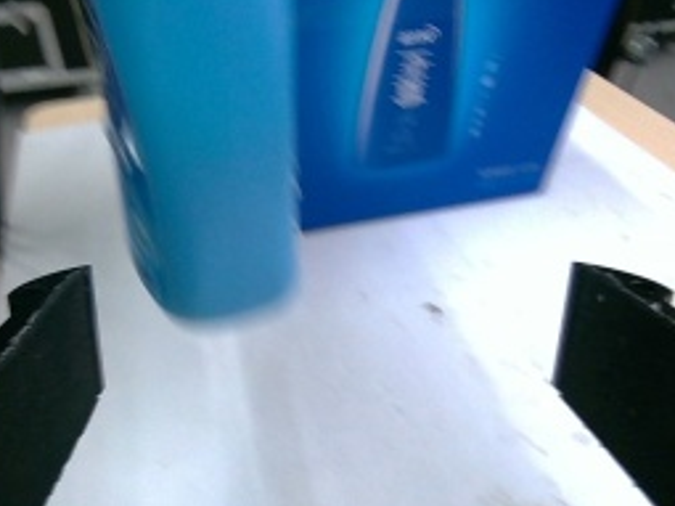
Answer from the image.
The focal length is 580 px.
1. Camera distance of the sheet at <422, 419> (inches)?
Somewhere near 11.6 in.
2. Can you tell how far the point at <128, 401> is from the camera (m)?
It's 0.290 m away.
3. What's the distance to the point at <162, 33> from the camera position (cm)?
That's 10.6 cm.
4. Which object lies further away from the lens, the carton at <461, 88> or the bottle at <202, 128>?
That's the carton.
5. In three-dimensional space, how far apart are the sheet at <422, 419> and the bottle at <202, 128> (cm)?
They're about 21.9 cm apart.
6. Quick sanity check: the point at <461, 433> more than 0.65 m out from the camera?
No.
